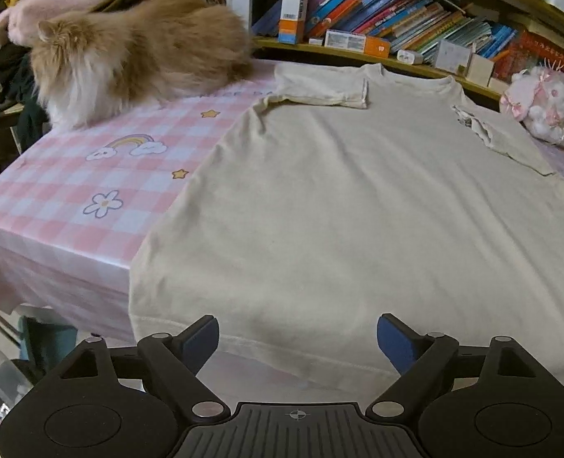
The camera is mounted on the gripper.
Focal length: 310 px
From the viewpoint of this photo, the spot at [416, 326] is 17.3 cm away.
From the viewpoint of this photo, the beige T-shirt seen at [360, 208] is 25.0 cm away.
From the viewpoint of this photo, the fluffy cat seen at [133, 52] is 35.5 cm away.
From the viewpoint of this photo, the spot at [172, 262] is 19.7 cm away.
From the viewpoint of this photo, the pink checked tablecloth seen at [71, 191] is 25.6 cm away.
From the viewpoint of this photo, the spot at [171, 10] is 38.2 cm away.
